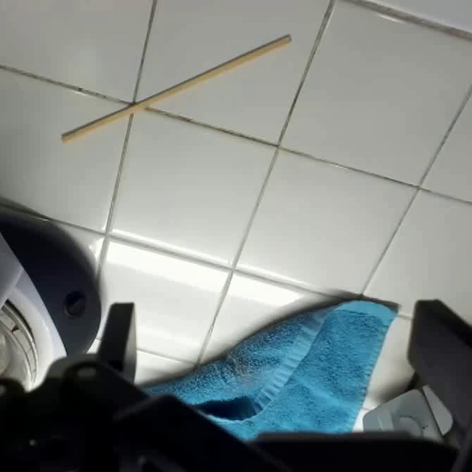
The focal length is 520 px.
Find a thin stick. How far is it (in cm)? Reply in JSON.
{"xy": [175, 90], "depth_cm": 36.2}
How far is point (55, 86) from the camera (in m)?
0.37
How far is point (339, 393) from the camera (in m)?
0.47
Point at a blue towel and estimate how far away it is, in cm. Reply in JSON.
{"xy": [300, 373], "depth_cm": 46.1}
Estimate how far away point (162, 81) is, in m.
0.36
